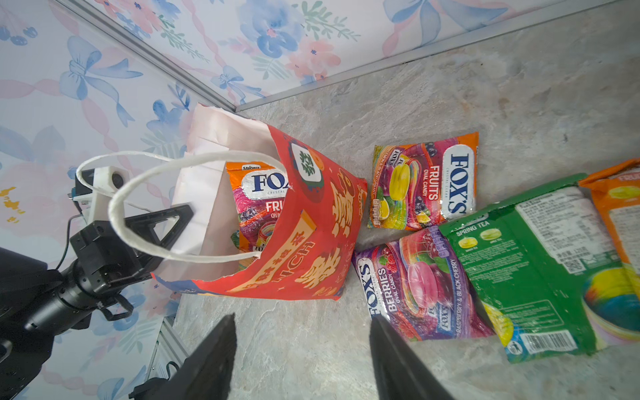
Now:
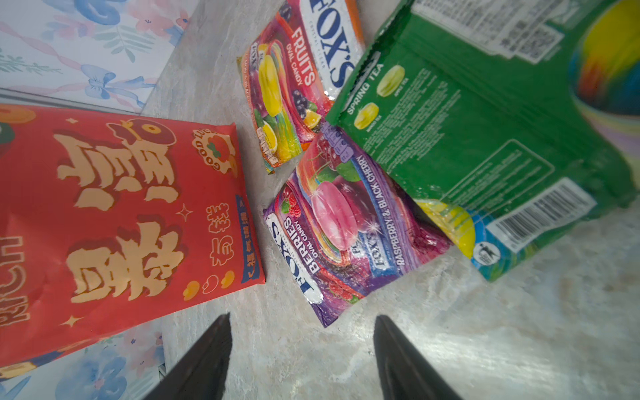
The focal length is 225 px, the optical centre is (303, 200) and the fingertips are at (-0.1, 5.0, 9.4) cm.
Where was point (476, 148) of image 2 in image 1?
[527, 294]
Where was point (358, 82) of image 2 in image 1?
[469, 222]
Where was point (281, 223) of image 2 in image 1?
[375, 269]
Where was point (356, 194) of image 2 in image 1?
[443, 280]
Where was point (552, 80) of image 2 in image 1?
[574, 284]
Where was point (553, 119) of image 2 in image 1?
[569, 301]
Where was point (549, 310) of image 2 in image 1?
[535, 392]
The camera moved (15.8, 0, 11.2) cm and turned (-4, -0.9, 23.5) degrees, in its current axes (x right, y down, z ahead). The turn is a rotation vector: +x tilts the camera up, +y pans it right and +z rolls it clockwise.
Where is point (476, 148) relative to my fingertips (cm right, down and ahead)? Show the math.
In image 1: (527, 294)
Lens distortion: small
With the camera's turn undone = (527, 294) rotated by (4, 0.9, -23.5) degrees = (547, 181)
Parallax in x = 547 - 476 = 71 px
Pixels from centre = 547 - 303 = 244 px
Depth = (focal length * move right - pixels from centre * move ahead) / parallax = (225 * 15.8 - 244 * 11.2) / 71 = (3555 - 2732.8) / 71 = 822.2 / 71 = 11.6 cm
Right of the camera ≈ 9.0 cm
Down from the camera ≈ -2.5 cm
Offset = (right, down, depth) - fingertips = (9.0, -2.5, 11.6) - (-0.1, 5.0, 9.4) = (9.1, -7.5, 2.2) cm
If I closed now, would that point be between the fingertips? no
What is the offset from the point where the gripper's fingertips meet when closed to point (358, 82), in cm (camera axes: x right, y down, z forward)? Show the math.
In image 1: (469, 222)
Lens distortion: small
With the camera's turn undone = (469, 222) rotated by (4, 0.9, -23.5) degrees = (467, 137)
Parallax in x = 467 - 358 = 109 px
Pixels from centre = 467 - 303 = 164 px
Depth = (focal length * move right - pixels from centre * move ahead) / parallax = (225 * 15.8 - 164 * 11.2) / 109 = (3555 - 1836.8) / 109 = 1718.2 / 109 = 15.8 cm
Right of the camera ≈ 3.9 cm
Down from the camera ≈ -7.8 cm
Offset = (right, down, depth) - fingertips = (3.9, -7.8, 15.8) - (-0.1, 5.0, 9.4) = (4.0, -12.8, 6.4) cm
If I closed now, would that point be between the fingertips? no
